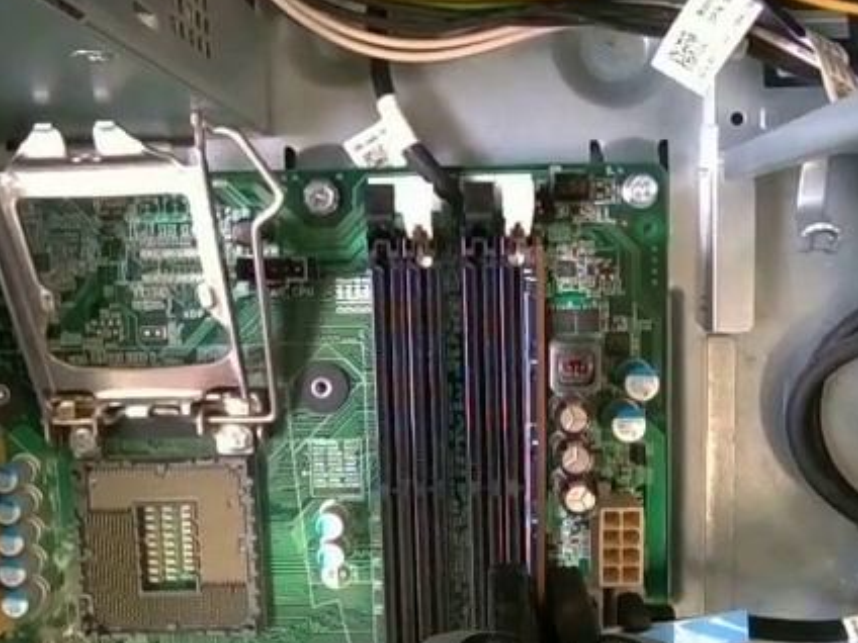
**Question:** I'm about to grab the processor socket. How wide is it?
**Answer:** 0.040 m

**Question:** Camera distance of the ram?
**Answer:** 0.178 m

